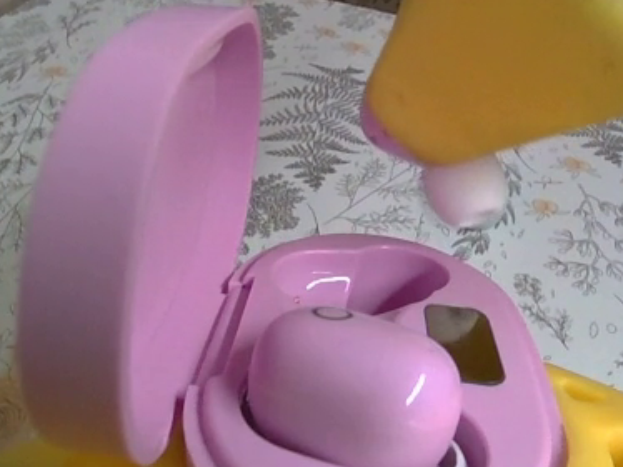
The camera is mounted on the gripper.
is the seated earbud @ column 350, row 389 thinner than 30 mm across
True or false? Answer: True.
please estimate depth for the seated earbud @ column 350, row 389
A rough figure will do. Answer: Approx. 57 mm.
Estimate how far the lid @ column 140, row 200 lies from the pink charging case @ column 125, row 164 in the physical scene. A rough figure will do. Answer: Approx. 3 mm.
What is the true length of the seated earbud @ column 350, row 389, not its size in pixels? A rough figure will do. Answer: Approx. 20 mm.
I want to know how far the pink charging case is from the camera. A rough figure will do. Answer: Approx. 45 mm.
